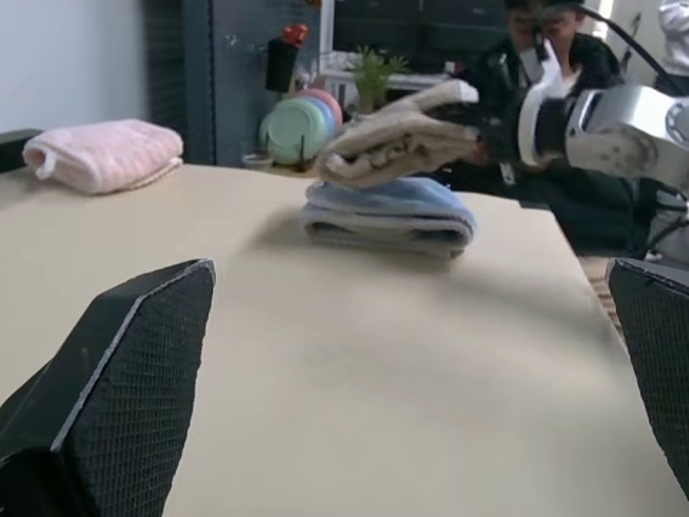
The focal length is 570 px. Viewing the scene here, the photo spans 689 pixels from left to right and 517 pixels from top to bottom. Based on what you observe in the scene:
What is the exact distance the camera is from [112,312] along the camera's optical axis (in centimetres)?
7.3

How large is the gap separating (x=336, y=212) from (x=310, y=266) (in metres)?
0.070

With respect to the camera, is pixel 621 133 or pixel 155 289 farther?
pixel 621 133

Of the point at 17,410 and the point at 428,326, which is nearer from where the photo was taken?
the point at 17,410

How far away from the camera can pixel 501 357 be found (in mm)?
376

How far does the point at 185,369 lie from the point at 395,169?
0.439 metres

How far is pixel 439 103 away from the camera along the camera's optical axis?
1.606 ft

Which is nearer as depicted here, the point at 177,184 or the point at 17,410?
the point at 17,410

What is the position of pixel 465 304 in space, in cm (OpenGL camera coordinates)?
(9.6, -3.7, -44.6)

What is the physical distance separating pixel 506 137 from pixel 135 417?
425 mm

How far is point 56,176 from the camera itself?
0.662 m

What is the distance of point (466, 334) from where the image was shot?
40.1 cm

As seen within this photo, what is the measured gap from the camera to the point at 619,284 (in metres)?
0.094

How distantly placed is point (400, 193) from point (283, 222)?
0.449ft

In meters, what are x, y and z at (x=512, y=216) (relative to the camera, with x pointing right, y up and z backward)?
(0.204, 0.051, -0.677)

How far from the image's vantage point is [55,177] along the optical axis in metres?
0.670

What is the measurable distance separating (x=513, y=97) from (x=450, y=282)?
0.162 meters

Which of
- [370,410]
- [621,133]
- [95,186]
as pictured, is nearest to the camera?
[370,410]

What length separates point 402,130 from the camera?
19.21 inches

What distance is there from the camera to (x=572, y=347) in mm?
392

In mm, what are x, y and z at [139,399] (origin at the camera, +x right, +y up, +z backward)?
(-26, -18, -73)

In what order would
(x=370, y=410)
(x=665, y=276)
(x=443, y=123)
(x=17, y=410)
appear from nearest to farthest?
(x=17, y=410) → (x=665, y=276) → (x=370, y=410) → (x=443, y=123)
